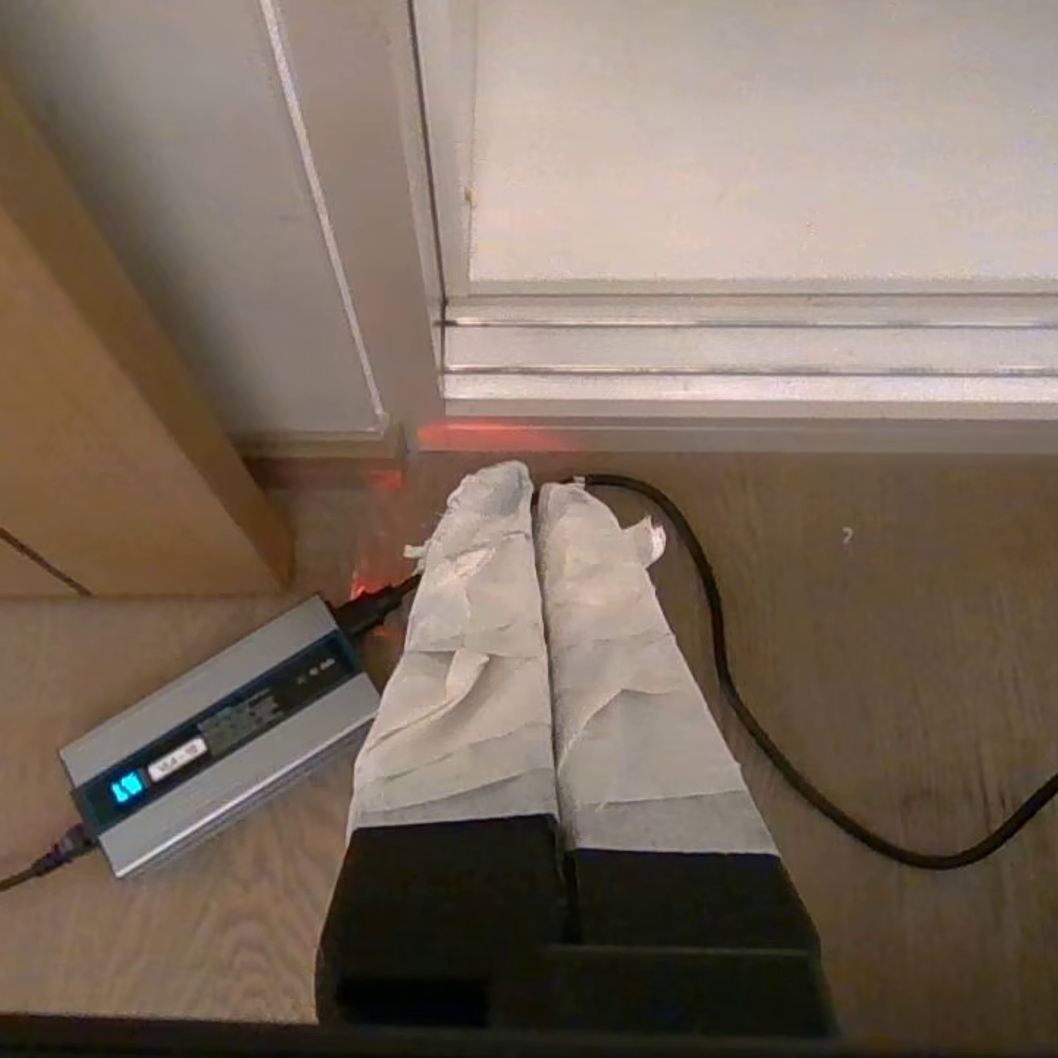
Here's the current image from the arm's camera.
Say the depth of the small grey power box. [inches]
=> roughly 26.5 inches
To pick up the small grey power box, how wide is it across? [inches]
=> roughly 4.2 inches
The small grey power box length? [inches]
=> roughly 8.7 inches
